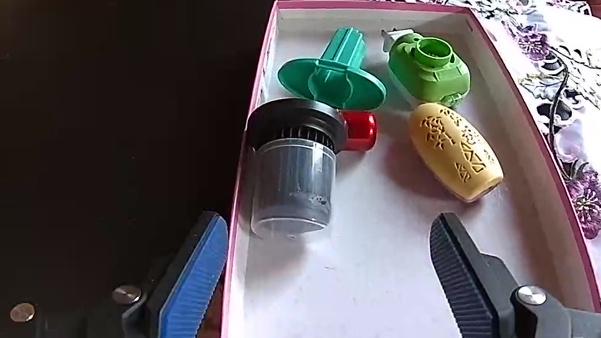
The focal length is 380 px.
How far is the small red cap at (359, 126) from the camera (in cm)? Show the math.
True size ≈ 2.6 cm
Endpoints: (358, 110), (361, 151)
Apparent size = √((361 - 358)² + (151 - 110)²) = 41 px
Distance = focal length × true size / apparent size = 380 × 2.6 / 41 = 24.1 cm
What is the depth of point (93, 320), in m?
0.061
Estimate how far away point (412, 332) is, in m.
0.170
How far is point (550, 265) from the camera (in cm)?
19.2
